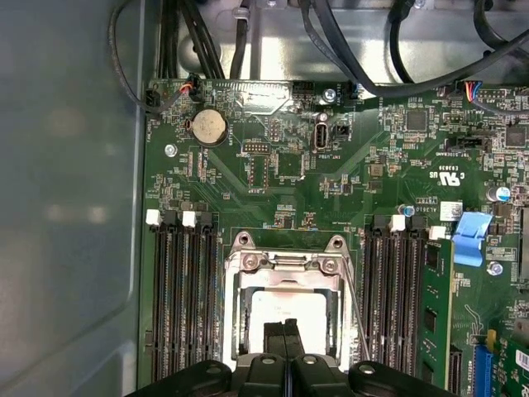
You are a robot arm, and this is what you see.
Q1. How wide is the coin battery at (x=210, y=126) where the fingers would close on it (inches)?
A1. Around 0.8 in, I'd say.

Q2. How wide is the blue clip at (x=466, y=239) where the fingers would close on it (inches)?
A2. Around 0.7 in, I'd say.

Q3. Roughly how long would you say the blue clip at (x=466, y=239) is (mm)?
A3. It's 31 mm long.

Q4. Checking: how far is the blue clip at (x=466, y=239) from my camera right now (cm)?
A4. 18.8 cm from the camera.

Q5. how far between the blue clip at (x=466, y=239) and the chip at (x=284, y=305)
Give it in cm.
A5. Around 11.2 cm.

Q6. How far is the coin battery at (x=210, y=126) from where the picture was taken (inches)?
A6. I'd say 7.6 in.

